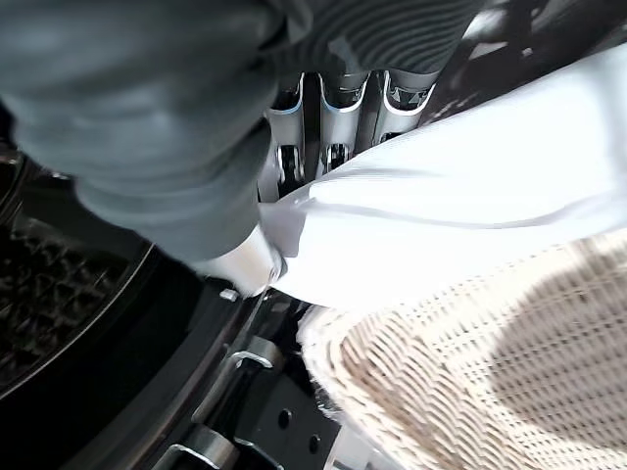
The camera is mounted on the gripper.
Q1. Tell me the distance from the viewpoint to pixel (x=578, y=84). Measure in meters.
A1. 0.104m

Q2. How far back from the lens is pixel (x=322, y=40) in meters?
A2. 0.061m

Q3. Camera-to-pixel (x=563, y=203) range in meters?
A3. 0.115m

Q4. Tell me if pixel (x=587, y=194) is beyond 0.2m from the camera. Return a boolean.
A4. False

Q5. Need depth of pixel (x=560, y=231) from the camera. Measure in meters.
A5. 0.117m

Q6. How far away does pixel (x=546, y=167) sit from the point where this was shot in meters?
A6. 0.111m

